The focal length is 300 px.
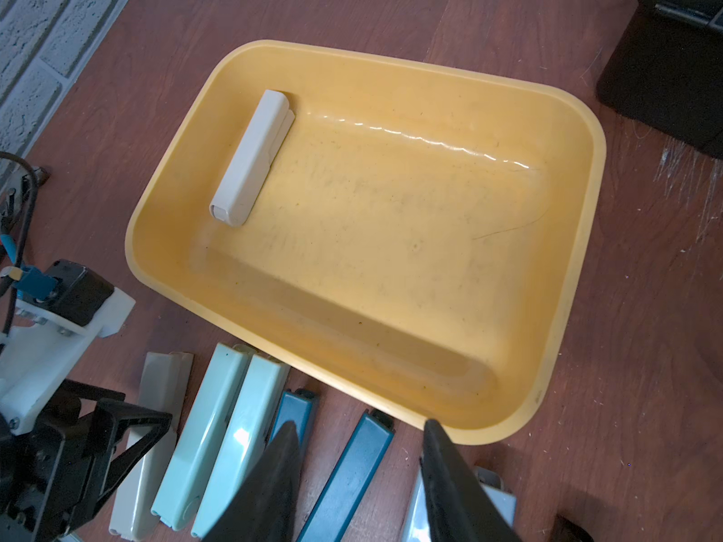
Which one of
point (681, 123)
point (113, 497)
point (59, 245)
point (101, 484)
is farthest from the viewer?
point (59, 245)

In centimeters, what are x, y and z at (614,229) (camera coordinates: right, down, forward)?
(22.0, -3.4, 26.0)

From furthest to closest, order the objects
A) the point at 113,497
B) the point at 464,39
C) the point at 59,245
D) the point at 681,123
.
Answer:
the point at 59,245 > the point at 464,39 > the point at 113,497 > the point at 681,123

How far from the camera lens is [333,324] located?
28.2cm

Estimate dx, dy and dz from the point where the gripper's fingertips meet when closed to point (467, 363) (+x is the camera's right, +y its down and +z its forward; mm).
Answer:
(86, 22, 158)

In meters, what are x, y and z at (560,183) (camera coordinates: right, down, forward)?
(0.168, -0.069, 0.254)

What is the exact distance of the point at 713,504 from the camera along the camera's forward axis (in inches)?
8.14

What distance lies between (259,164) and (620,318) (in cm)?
35.5

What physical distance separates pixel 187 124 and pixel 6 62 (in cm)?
43.5

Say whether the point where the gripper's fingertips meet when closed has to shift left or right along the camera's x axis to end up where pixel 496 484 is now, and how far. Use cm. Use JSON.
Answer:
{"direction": "right", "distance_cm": 9.6}

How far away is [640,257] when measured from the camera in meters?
0.251

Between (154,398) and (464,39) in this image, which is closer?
(154,398)

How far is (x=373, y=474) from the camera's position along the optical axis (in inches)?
8.81

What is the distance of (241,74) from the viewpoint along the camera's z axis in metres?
0.318

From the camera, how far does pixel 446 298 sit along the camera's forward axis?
0.270 m

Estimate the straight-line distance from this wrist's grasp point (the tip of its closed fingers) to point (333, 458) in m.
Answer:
0.189

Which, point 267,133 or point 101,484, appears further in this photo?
point 267,133

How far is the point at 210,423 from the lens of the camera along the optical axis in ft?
0.813

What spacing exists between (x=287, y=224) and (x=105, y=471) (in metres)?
0.225

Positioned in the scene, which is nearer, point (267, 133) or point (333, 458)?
point (333, 458)

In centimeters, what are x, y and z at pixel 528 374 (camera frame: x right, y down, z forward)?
(10.6, 6.1, 19.2)

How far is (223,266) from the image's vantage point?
319 mm

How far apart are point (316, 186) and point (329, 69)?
108 mm

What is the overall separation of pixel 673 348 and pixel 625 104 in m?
0.199

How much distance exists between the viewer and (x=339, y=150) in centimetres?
32.8

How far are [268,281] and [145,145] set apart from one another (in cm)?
25.7

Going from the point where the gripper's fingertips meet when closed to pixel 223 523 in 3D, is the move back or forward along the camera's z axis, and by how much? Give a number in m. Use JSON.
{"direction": "back", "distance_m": 0.035}
